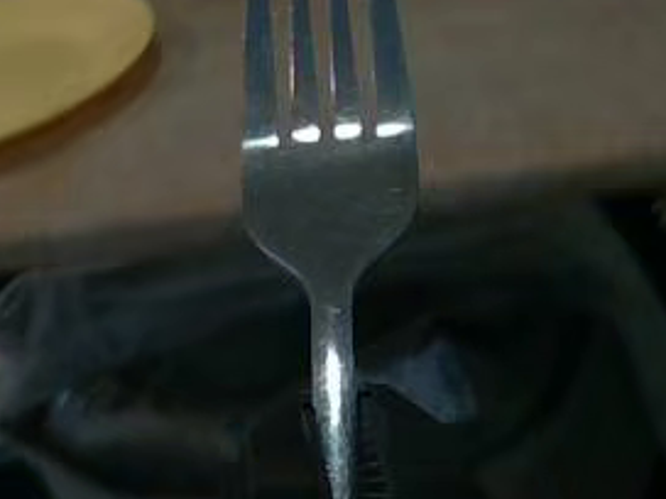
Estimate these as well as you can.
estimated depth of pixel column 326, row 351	10.4 centimeters.
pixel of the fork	column 331, row 135
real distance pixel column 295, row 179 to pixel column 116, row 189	27.6 centimeters.
